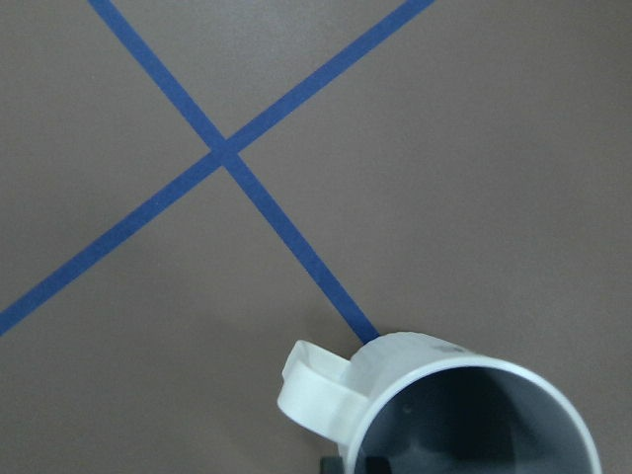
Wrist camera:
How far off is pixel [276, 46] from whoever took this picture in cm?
25.5 cm.

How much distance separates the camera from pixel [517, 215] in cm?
24.8 cm.

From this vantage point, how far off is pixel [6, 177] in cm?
24.8 cm.

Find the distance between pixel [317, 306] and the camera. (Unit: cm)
24.3 cm.

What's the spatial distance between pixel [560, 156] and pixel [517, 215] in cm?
4.1 cm.

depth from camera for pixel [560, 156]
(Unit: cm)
25.1 cm.

